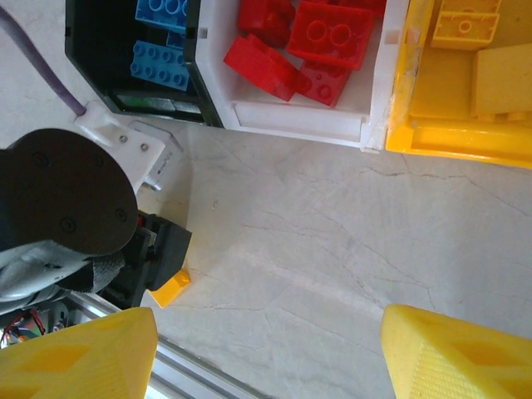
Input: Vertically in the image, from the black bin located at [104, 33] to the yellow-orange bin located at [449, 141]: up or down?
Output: Down
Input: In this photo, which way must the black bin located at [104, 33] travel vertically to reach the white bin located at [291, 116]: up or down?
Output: Down
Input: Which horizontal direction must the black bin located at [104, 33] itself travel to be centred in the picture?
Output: Right
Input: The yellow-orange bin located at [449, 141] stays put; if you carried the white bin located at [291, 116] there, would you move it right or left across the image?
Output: Right
